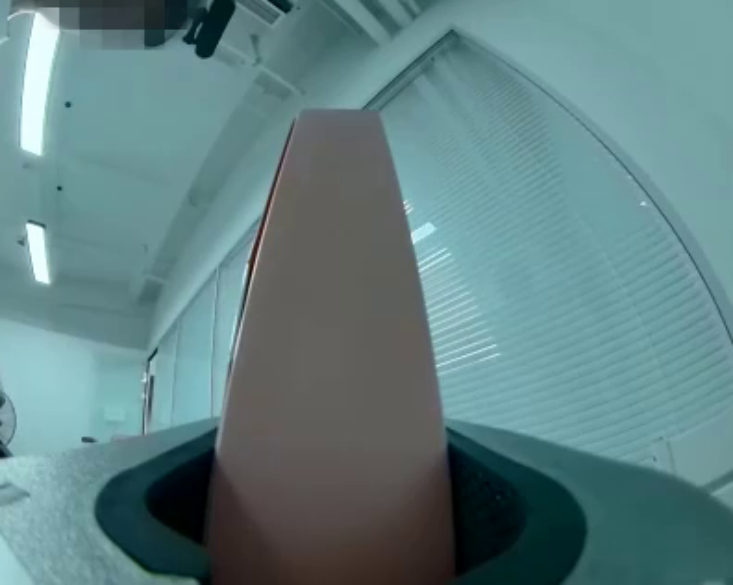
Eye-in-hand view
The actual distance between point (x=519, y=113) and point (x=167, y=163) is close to 8.8 feet.
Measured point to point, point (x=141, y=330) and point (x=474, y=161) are 14.0 feet apart.
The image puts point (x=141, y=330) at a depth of 10.3 feet.
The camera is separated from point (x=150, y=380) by 8.8 feet.
